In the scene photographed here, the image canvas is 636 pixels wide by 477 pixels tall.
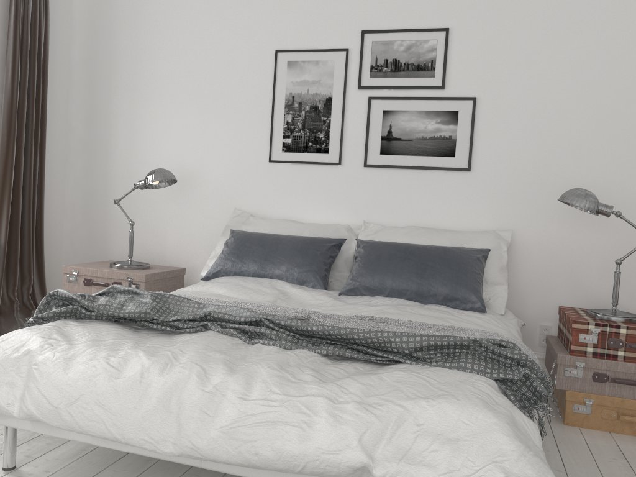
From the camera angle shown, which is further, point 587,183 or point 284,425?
point 587,183

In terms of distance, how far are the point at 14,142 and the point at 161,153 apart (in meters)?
1.01

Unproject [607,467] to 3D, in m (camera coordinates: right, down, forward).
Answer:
(1.26, 1.00, 2.40)

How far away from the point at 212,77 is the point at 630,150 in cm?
291

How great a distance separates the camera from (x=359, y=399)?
1.60m

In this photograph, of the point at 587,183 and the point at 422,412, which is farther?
the point at 587,183

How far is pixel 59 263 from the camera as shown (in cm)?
457

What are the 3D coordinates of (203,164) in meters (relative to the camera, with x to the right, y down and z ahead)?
(-0.87, -0.56, 4.20)

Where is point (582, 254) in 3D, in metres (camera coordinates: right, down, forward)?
(1.67, 0.10, 3.48)

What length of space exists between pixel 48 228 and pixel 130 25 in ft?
5.72

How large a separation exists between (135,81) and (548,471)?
402cm

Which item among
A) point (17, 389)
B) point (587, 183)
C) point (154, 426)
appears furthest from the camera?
point (587, 183)

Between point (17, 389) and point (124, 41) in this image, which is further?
point (124, 41)

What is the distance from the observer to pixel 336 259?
3.57 m

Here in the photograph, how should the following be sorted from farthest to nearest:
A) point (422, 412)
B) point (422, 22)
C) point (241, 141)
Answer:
point (241, 141) > point (422, 22) > point (422, 412)

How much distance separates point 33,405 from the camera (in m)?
1.79

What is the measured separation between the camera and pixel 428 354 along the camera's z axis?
1.90 metres

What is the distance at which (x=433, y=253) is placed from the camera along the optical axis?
3227 millimetres

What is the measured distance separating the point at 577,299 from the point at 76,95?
4.07 meters

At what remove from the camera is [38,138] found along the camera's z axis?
410 centimetres

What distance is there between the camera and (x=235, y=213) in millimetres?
4017

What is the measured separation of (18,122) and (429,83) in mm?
2903

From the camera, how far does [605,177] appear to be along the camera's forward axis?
3.43 metres
